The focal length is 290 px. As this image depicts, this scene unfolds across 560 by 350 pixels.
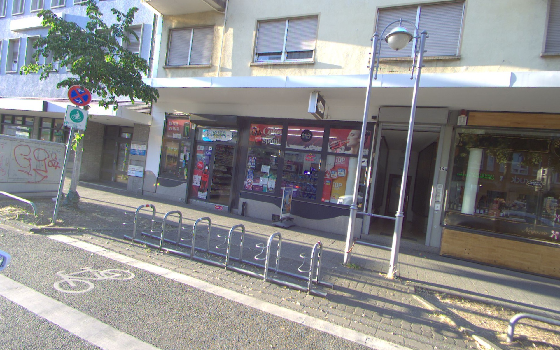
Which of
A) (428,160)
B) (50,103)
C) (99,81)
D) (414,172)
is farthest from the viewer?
(50,103)

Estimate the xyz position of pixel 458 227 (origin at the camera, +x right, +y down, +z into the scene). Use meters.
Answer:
(4.49, 1.09, 7.28)

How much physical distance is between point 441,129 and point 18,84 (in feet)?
65.9

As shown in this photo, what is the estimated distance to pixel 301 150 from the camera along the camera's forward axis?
29.6 ft

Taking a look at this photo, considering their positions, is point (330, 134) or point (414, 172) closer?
point (330, 134)

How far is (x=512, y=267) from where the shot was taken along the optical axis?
6.82 m

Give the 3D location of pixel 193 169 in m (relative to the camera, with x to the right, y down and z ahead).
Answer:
(-3.26, -0.48, 10.73)

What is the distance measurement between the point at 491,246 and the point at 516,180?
10658 mm

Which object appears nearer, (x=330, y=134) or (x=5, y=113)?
(x=330, y=134)

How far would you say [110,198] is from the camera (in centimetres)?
1012

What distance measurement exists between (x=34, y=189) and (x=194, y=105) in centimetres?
546

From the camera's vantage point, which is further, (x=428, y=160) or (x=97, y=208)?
(x=428, y=160)

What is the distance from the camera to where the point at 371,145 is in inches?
320

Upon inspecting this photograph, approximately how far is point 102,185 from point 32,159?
4757 mm

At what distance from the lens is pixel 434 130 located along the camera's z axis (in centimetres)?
759

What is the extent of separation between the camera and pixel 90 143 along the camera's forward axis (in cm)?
1343

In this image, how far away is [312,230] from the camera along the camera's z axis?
875cm

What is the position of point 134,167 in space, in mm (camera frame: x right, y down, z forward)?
(-6034, -602, 11791)

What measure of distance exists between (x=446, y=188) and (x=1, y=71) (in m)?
22.3

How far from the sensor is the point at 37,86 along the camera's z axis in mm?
14629

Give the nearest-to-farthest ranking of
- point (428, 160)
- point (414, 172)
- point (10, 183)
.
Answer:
point (10, 183), point (428, 160), point (414, 172)

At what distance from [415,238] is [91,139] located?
46.6ft

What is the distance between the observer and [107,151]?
13.8 metres
